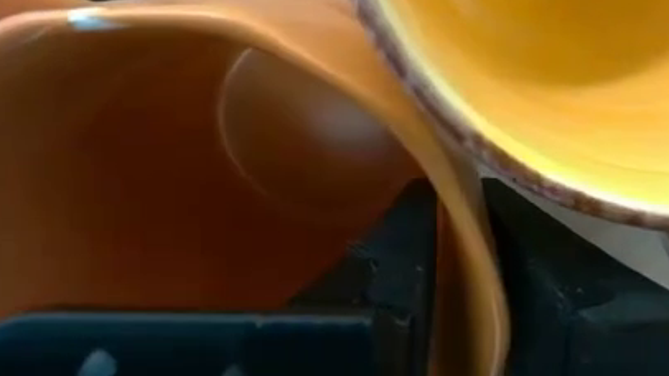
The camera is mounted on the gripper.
To line the hand up with the orange mug at pixel (119, 213), how far left or right, and how far up or down? (Unit: centimetres)
left 7.8, down 0.9
Given the gripper's current pointing direction, how far ahead of the fingertips is the orange mug at pixel (119, 213)? (Unit: centimetres) Number only.
1.0
